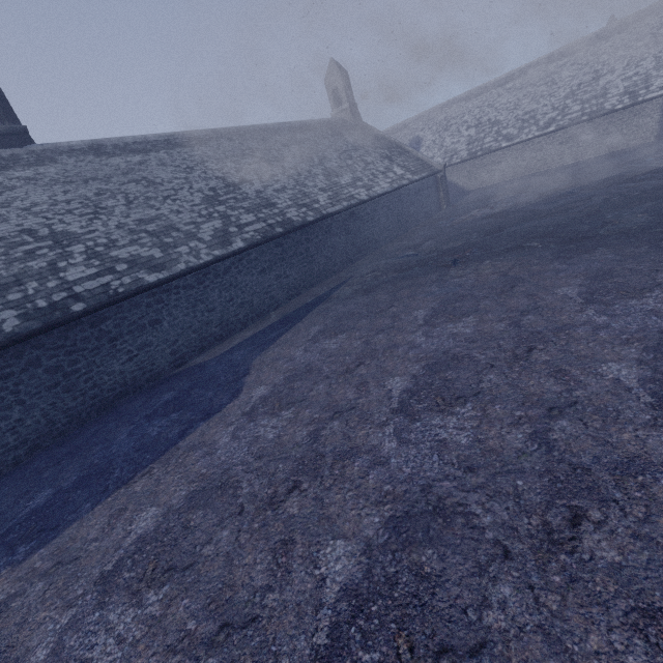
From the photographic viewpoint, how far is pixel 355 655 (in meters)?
2.83

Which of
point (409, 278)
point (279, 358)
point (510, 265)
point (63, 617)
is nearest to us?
point (63, 617)

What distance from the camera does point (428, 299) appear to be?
9750 mm

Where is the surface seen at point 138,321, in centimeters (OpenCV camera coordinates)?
(-603, -31, 1034)

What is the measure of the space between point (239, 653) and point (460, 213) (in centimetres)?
2362

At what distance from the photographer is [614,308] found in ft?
20.7

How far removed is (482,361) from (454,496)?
298 cm

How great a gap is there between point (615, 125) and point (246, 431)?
34586mm

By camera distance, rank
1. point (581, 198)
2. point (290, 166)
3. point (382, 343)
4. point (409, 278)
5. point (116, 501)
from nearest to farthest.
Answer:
point (116, 501) → point (382, 343) → point (409, 278) → point (581, 198) → point (290, 166)

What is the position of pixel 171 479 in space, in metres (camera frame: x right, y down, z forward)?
(-2.83, 2.61, 5.85)

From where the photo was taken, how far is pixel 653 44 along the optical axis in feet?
80.3

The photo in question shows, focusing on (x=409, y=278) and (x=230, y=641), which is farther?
(x=409, y=278)

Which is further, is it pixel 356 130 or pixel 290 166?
pixel 356 130

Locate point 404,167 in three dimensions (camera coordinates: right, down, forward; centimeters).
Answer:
(524, -1179, 2380)

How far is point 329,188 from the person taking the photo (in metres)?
18.3

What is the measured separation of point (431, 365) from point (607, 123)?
103 ft

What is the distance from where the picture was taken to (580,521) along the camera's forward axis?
321cm

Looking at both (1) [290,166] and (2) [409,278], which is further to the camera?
(1) [290,166]

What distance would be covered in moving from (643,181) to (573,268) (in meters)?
10.5

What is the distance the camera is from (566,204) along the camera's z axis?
1503cm

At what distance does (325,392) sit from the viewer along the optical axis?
6.87 meters

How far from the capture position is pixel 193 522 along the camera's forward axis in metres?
4.77

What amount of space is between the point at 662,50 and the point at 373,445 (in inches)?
1462
